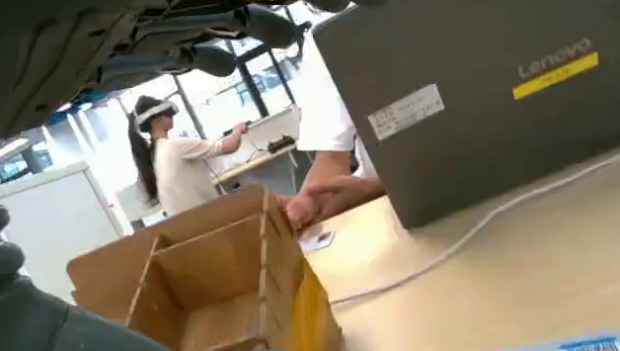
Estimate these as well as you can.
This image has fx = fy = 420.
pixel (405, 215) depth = 402 mm
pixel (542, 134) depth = 377 mm
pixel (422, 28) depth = 355 mm
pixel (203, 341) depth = 261 mm
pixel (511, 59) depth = 361 mm
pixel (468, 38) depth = 357 mm
